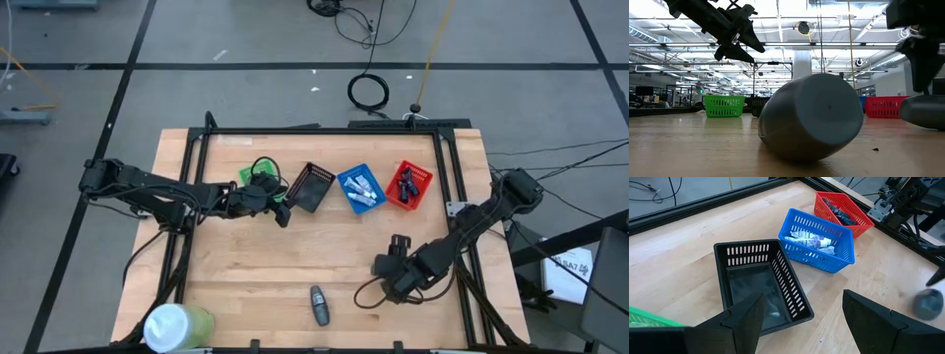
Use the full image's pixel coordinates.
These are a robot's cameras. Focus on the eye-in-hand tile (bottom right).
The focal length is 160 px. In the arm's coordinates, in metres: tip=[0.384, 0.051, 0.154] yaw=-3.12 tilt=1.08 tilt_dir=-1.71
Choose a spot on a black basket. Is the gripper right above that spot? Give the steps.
Black basket: at (760, 288)
Where the gripper would land: (763, 350)
Offset right in the image ≈ -0.016 m
Offset up in the image ≈ 0.099 m
Image right, in the arm's axes = (cos(yaw), sin(yaw)) = (cos(-3.12), sin(-3.12)) = (-1.000, -0.022)
Image up, in the arm's axes = (-sin(yaw), cos(yaw)) = (0.022, -1.000)
Move = offset right × image right + offset up × image up = -0.016 × (-1.000, -0.022) + 0.099 × (0.022, -1.000) = (0.018, -0.099) m
Target = tip + move = (0.384, 0.051) + (0.018, -0.099) = (0.402, -0.048) m
Distance to move = √(0.018² + (-0.099)²) = 0.101 m
Lined up (within 0.02 m)? 0.101 ≥ 0.02, so no
